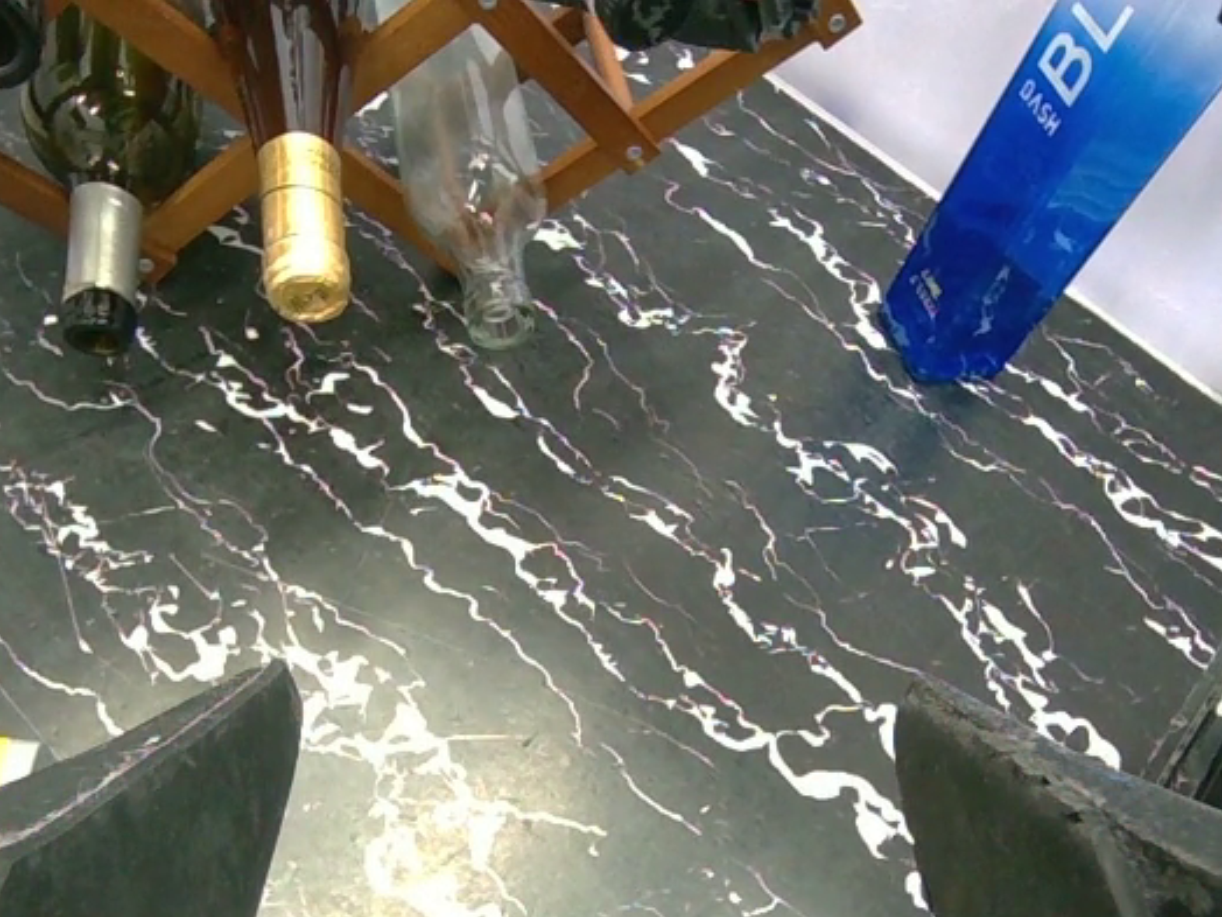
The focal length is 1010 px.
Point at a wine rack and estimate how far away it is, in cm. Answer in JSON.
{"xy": [626, 124], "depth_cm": 46.7}
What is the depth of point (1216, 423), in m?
0.59
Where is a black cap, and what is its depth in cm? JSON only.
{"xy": [96, 313], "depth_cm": 40.9}
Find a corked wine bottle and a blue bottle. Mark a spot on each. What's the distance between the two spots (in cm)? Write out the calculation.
Corked wine bottle: pixel (276, 50), depth ≈ 37.4 cm
Blue bottle: pixel (1134, 57), depth ≈ 40.6 cm
Gap across the image ≈ 33.9 cm
Depth gap = 40.6 − 37.4 = 3.2 cm
Total distance = √(gap across the image² + depth gap²) = √(33.9² + 3.2²) = 34.1 cm
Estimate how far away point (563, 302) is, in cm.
53.8
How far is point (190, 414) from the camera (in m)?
0.46
